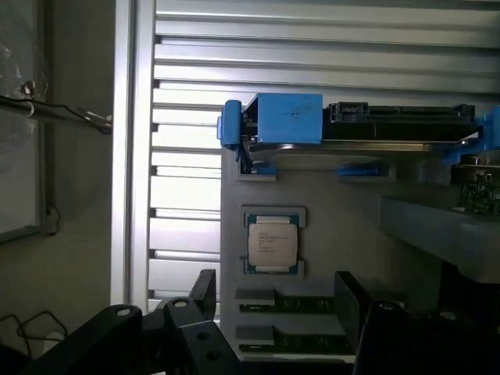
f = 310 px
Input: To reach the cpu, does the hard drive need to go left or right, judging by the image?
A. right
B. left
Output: B
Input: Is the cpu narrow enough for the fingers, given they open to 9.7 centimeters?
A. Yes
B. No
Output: A
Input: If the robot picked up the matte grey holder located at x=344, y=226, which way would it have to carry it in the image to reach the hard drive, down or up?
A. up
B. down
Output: A
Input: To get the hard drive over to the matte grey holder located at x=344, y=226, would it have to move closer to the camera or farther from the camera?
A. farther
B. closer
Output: A
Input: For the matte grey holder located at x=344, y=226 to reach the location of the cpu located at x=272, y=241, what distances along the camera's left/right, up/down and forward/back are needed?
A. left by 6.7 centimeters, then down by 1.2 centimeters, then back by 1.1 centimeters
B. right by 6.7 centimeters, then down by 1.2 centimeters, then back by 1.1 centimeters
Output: A
